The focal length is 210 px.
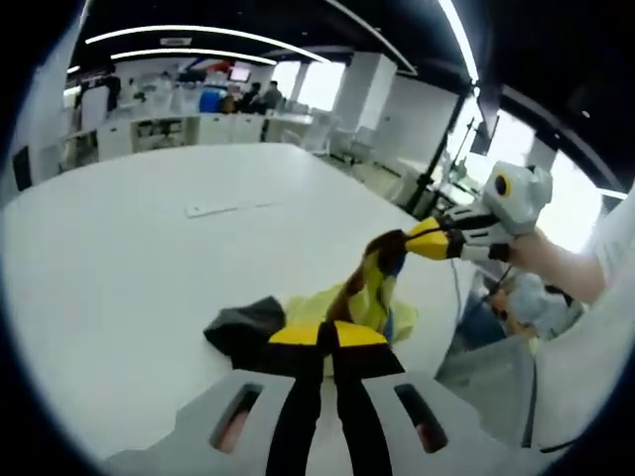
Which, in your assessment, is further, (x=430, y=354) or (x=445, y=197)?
(x=445, y=197)

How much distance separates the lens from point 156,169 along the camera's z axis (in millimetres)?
546

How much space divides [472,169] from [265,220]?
13.571 feet

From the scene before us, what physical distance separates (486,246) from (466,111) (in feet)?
15.989

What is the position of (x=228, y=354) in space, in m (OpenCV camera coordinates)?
(-0.128, 0.160, 0.222)

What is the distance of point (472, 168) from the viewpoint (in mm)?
3157

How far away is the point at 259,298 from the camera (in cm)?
32.0

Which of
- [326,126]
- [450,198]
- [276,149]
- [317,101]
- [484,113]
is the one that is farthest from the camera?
[317,101]

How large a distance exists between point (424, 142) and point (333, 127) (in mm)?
2890

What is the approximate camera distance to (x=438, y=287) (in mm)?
482

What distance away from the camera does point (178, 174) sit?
56.0 cm

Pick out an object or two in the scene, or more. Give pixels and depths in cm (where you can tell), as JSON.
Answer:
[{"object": "flat white strip", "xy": [233, 207], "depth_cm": 49.9}, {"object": "white table", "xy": [119, 268]}, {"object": "yellow garment", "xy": [369, 287]}]

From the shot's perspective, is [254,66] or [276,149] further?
[254,66]

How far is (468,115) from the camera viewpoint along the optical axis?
3196 millimetres

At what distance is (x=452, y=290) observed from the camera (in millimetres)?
490

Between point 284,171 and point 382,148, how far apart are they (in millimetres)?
4767

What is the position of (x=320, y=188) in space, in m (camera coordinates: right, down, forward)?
(-0.019, -0.160, 0.761)

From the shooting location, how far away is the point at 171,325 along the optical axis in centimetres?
22.0
